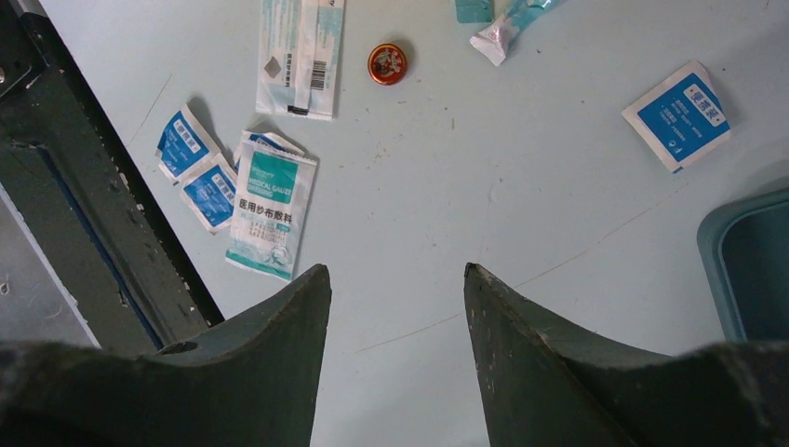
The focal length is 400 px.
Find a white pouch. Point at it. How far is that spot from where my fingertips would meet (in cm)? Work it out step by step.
Where the fingertips would meet: at (396, 271), depth ~ 14.9 cm
White pouch: at (274, 171), depth ~ 29.6 cm
Forward = object depth - fingertip depth = 29.6 - 14.9 = 14.7 cm
Right of the fingertips ~ -9.0 cm
Down from the fingertips ~ -5.6 cm
Distance = sqrt(forward**2 + right**2 + down**2) = sqrt(14.7**2 + (-9.0)**2 + (-5.6)**2) = 18.1 cm
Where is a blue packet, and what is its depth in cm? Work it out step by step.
Location: (187, 149)
Edges: (160, 161), (203, 128)
Apparent size = sqrt((203 - 160)**2 + (161 - 128)**2) = 54 px
Real size ~ 4.3 cm
Depth = focal length * real size / apparent size = 400 * 4.3 / 54 = 31.9 cm
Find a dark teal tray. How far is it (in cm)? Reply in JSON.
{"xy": [743, 230], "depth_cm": 24.1}
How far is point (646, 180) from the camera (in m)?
0.249
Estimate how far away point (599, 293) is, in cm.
27.0
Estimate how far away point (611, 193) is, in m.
0.255
